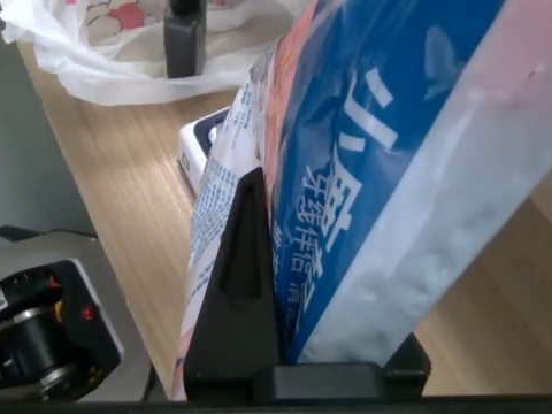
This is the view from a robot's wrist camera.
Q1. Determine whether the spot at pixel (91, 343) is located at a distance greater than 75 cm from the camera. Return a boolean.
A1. true

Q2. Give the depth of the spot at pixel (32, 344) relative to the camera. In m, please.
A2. 0.947 m

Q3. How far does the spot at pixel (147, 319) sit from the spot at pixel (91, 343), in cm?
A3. 84.3 cm

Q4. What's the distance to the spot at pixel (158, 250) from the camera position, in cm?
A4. 34.2 cm

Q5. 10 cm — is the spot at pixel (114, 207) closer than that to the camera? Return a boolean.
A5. false

